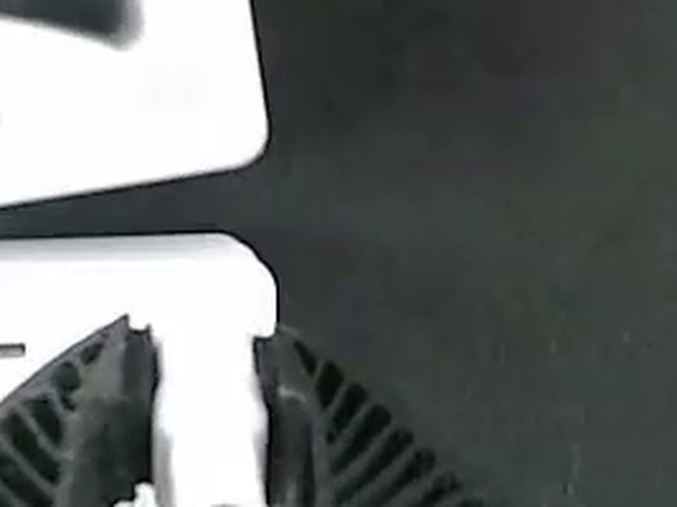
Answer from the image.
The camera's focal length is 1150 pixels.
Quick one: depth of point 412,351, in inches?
From the lens, point 412,351 is about 6.4 in away.

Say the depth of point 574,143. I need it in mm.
The z-distance from the camera to point 574,143 is 160 mm.

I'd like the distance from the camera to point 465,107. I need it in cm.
Looking through the camera, point 465,107 is about 15.6 cm away.

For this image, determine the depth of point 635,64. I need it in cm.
From where the picture was taken, point 635,64 is about 15.9 cm away.

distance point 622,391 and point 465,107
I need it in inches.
The vector from point 622,391 to point 465,107 has a length of 1.9 in.

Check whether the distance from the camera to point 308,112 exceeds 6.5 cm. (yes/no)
yes

